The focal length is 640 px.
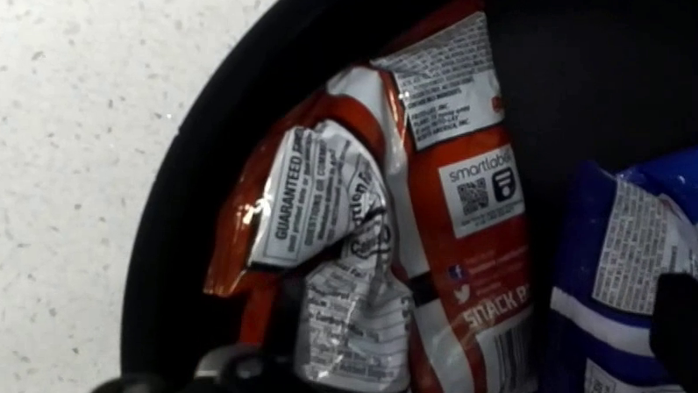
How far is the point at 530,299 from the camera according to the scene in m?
0.213

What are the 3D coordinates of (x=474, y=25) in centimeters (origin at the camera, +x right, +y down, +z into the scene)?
(4.2, -5.6, 21.3)

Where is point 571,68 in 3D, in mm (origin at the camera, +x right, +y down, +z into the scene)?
(79, -45, 227)

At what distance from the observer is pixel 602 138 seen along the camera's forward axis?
231 mm

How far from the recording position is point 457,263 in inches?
7.97

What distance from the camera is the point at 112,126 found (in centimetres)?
23.2

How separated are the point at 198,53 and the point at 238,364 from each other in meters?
0.144

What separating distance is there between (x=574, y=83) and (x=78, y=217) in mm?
185

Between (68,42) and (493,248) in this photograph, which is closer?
(493,248)

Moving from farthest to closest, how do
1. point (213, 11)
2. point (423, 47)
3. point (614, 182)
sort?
point (213, 11) → point (423, 47) → point (614, 182)

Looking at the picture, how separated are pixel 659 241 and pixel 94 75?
194mm

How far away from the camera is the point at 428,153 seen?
0.651ft

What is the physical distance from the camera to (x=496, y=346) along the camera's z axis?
20.1 cm

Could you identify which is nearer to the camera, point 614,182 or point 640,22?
point 614,182

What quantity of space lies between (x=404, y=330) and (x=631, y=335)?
0.226 feet

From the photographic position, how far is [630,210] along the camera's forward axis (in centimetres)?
18.3

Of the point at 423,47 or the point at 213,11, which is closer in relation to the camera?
the point at 423,47

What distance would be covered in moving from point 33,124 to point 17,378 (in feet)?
0.318

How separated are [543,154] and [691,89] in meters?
0.057

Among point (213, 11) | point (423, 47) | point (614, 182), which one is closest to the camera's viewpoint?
point (614, 182)

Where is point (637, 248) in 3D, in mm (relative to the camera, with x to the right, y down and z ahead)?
(84, 15, 184)

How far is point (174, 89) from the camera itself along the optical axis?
0.231 meters

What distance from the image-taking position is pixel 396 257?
193 millimetres
